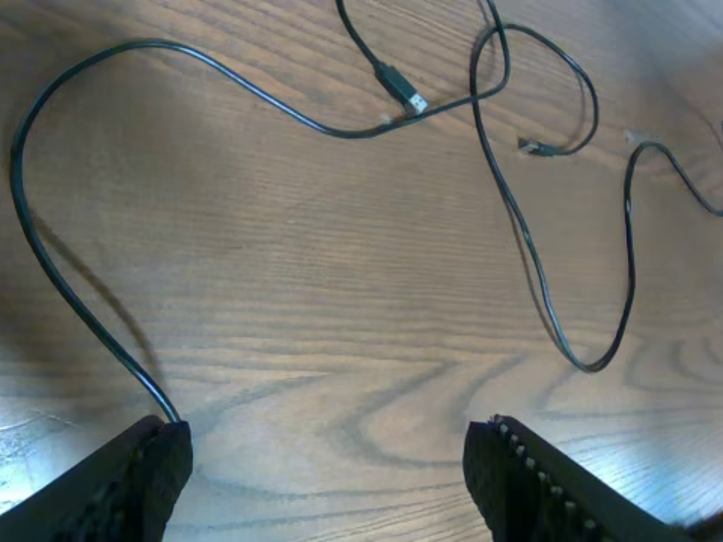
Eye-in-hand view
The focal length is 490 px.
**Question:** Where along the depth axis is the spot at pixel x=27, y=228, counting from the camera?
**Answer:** Close to 22.7 cm.

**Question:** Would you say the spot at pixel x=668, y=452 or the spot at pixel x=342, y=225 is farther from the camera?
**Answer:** The spot at pixel x=668, y=452 sits farther back.

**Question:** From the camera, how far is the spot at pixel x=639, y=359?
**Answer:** Looks like 52.3 cm.

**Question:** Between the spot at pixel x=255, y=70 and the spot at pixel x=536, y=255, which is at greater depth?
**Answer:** The spot at pixel x=536, y=255 is further away.

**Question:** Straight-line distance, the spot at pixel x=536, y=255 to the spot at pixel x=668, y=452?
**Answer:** Roughly 28.7 cm in a straight line.

